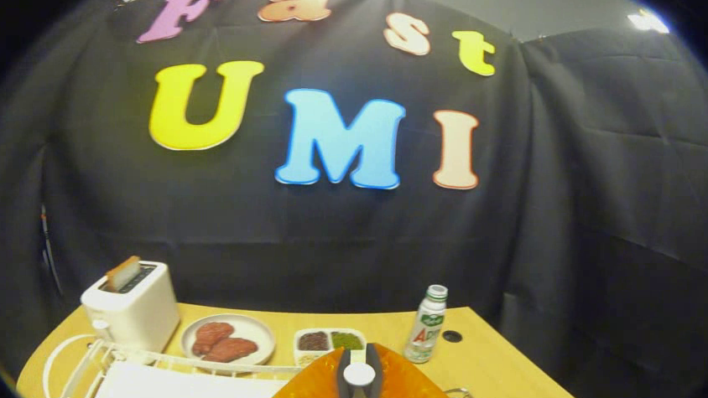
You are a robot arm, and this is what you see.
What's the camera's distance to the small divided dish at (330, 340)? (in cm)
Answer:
51.0 cm
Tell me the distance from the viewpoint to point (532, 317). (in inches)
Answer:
30.0 in
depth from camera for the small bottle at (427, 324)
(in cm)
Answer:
44.4 cm
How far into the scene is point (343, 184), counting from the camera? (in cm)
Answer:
76.6 cm
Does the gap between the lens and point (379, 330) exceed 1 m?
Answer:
No
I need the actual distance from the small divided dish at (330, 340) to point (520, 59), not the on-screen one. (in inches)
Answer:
53.9 in
